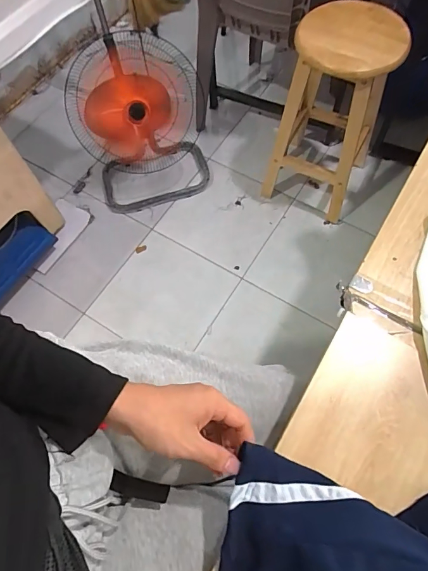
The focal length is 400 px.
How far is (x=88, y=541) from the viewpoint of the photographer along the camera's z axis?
0.407 meters

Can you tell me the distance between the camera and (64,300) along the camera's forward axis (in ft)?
4.749

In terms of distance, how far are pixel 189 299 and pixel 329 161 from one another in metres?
0.875

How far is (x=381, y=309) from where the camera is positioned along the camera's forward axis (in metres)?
0.512

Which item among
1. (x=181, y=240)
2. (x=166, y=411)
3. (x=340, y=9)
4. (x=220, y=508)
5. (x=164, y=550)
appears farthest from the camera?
(x=181, y=240)

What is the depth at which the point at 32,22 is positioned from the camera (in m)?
0.889

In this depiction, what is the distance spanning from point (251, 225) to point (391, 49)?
727mm

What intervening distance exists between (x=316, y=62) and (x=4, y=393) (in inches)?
41.28

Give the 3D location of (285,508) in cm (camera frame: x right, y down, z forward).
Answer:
(7.3, 23.0, 41.1)

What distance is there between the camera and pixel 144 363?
532mm

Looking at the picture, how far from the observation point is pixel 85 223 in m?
1.602

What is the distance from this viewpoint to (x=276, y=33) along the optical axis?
1.285 metres

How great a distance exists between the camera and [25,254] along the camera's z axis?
143.9 centimetres

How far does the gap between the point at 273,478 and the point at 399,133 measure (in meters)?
1.544

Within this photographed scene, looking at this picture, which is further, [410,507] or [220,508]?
[220,508]

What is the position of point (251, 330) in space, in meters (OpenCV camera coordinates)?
(0.134, 0.161, 1.433)

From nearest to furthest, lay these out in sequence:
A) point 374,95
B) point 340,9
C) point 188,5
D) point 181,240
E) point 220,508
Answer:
point 220,508, point 340,9, point 374,95, point 181,240, point 188,5

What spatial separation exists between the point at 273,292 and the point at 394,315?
0.909 metres

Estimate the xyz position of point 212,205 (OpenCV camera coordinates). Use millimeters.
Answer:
(-6, -325, 1601)

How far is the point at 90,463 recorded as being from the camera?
1.383 ft

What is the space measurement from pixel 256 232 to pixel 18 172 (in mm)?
854

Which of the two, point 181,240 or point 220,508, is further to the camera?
point 181,240

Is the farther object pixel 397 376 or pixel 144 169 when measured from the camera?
pixel 144 169
